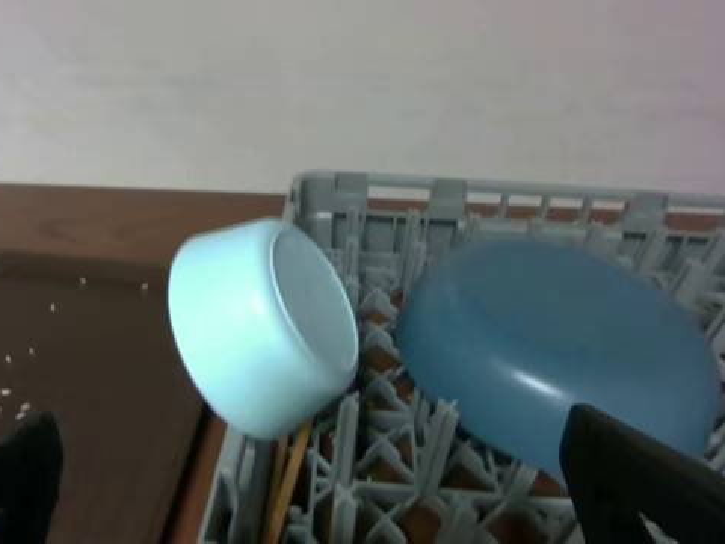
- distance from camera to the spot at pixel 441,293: 33 cm
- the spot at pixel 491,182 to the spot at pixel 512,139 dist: 16 cm
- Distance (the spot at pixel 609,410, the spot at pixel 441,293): 11 cm
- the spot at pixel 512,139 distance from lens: 61 cm
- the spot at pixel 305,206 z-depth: 47 cm
